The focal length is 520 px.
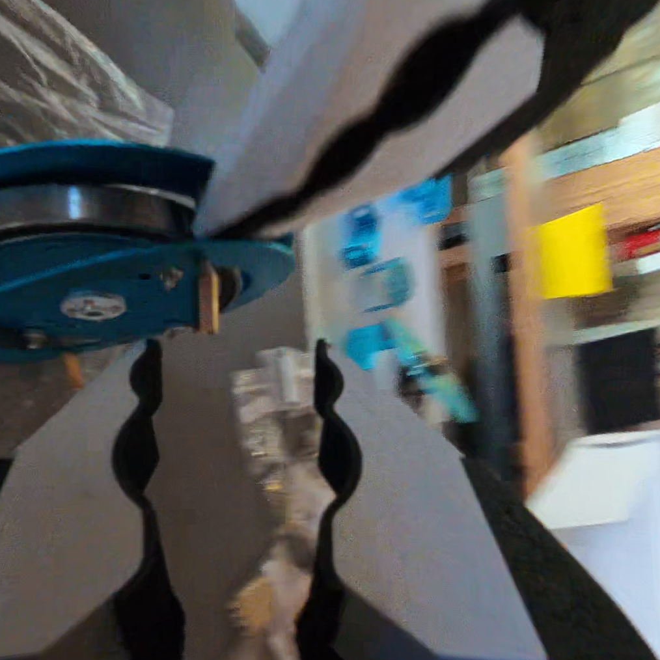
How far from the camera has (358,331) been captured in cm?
43.6

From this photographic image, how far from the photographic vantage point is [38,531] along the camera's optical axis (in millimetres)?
69

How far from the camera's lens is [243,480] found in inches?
11.73

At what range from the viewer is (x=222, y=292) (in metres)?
0.165

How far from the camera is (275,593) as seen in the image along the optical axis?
0.984ft

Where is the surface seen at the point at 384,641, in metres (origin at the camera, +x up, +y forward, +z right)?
(-0.040, 0.063, 0.006)

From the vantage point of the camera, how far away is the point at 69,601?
5.9cm

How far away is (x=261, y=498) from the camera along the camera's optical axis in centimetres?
31.0

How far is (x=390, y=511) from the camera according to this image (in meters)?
0.082

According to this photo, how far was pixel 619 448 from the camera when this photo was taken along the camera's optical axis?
2.175 feet
